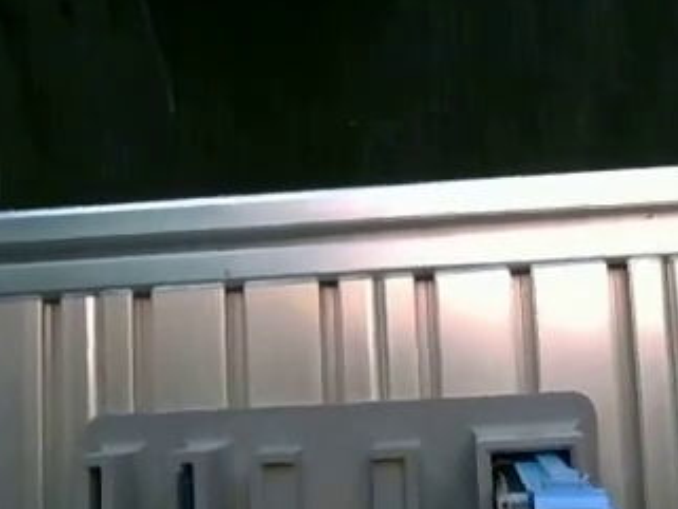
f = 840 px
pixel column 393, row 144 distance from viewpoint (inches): 44.7
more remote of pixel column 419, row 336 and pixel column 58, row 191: pixel column 58, row 191
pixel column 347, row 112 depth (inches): 45.3
